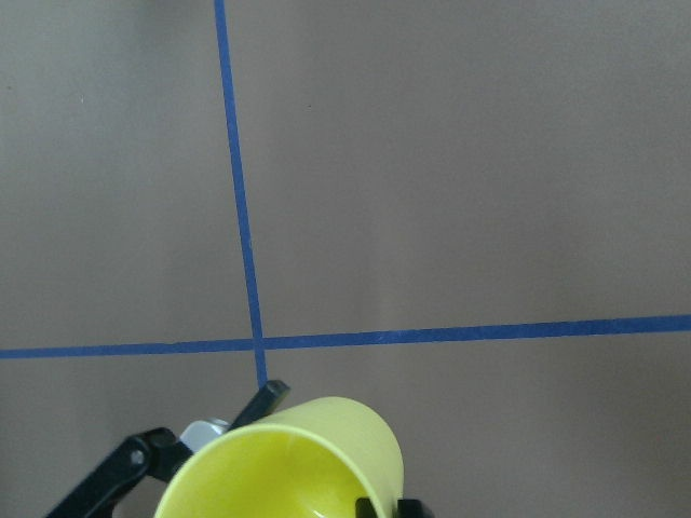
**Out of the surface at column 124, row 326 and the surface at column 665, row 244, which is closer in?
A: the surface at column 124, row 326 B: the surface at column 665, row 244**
B

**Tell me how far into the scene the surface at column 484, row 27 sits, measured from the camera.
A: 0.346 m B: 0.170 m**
A

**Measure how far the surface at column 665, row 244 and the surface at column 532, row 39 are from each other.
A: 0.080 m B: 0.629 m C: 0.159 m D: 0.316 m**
C

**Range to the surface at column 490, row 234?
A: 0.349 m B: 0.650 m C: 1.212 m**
A

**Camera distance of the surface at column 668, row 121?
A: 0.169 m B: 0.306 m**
B

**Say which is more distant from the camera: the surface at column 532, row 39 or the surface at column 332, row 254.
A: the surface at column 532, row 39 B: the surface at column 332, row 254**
B

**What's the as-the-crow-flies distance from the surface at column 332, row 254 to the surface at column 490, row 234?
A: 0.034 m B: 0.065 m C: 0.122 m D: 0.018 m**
C

